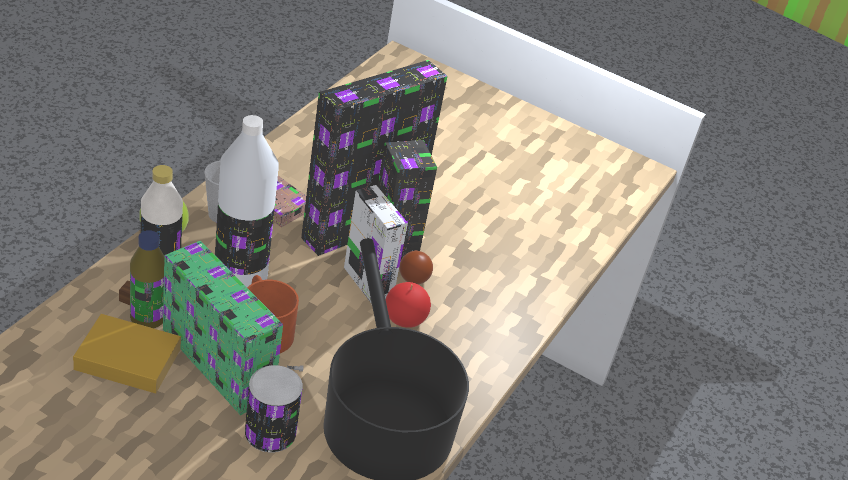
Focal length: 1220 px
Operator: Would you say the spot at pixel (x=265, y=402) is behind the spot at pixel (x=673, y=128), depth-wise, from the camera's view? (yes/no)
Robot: no
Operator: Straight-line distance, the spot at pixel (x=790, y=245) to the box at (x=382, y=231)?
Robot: 179 centimetres
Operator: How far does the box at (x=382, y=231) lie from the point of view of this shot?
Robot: 191 centimetres
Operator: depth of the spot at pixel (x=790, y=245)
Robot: 334 centimetres
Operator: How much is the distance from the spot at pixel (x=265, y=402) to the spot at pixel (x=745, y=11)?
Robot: 315 centimetres
